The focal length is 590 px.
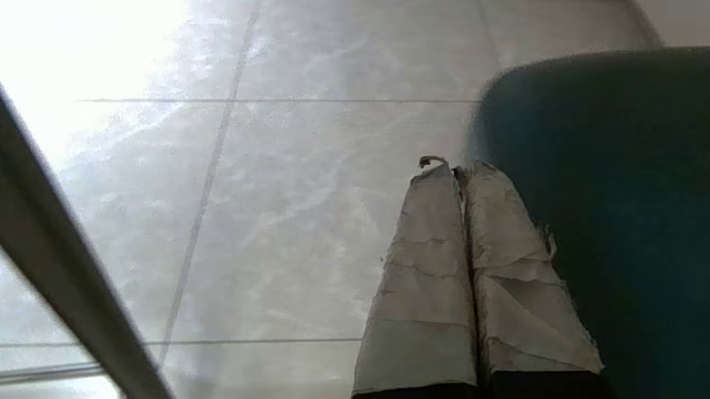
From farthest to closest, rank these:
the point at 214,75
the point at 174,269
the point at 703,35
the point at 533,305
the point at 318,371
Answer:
the point at 214,75 > the point at 703,35 > the point at 174,269 > the point at 318,371 > the point at 533,305

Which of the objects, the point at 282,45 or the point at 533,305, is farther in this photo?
the point at 282,45

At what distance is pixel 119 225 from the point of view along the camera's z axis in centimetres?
105.6

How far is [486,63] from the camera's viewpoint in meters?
1.43

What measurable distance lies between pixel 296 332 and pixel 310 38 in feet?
2.83

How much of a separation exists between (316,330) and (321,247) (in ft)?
0.55

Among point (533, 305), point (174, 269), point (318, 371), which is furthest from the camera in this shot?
point (174, 269)

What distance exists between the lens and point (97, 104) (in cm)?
130.4

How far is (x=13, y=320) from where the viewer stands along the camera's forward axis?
90.9 cm

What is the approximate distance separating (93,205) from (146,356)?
56.0 cm

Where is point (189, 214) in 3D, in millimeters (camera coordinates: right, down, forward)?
(-291, 27, 1073)

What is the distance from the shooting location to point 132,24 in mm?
1551

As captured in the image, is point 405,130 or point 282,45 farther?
point 282,45

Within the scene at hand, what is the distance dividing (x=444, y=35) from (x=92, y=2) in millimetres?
934

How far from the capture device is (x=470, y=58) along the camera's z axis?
1440 mm

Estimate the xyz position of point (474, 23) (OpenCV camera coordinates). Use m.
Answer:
(0.323, -0.475, 1.570)

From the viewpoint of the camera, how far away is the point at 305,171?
3.774 ft

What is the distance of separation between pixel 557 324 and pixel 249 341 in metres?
0.84

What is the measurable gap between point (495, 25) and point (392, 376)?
159.7 cm

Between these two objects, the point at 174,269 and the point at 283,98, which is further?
the point at 283,98

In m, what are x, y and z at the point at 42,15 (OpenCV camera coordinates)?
(-0.790, -0.466, 1.569)

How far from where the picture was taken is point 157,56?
1.44 meters

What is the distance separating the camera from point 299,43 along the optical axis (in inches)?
58.40
